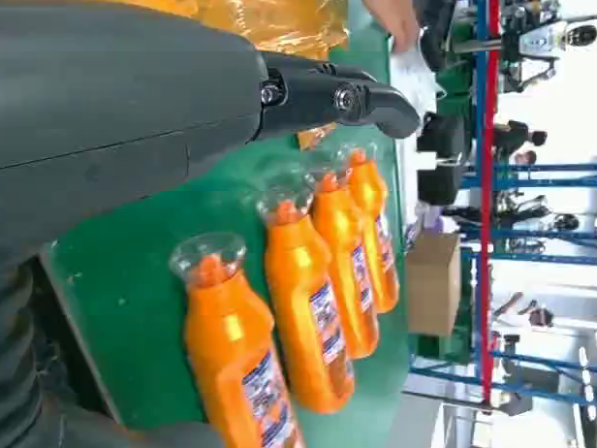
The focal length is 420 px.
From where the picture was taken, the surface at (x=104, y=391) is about 308 mm away.
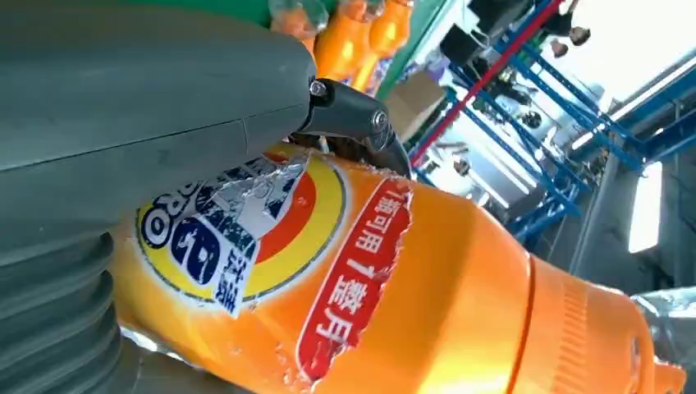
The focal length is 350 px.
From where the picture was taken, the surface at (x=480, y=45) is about 959 mm away.
